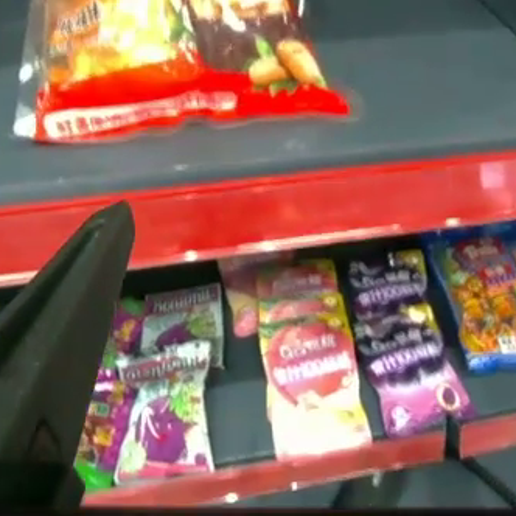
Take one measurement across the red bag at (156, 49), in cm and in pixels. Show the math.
Real size: about 16.5 cm
Edge pixels: (25, 49), (313, 49)
Apparent size = 313 - 25 = 288 px
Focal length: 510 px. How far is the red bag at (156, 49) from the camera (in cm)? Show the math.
Depth = focal length * real size / apparent size = 510 * 16.5 / 288 = 29.2 cm
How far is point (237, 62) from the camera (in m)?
0.279
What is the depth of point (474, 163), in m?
0.281
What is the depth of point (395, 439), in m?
0.595
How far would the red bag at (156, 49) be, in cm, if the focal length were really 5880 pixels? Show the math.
Depth = focal length * real size / apparent size = 5880 * 16.5 / 288 = 336.9 cm
